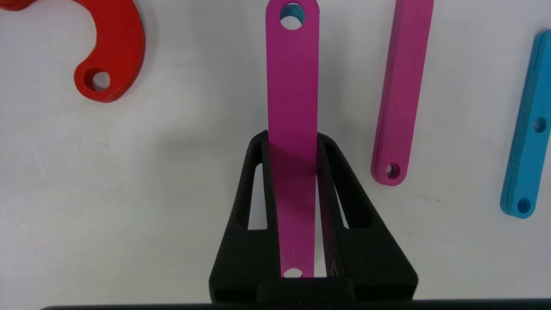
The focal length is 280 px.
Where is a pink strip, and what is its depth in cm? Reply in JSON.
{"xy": [291, 44], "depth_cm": 10.2}
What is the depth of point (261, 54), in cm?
13.9
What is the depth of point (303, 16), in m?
0.101
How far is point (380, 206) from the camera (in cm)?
15.8
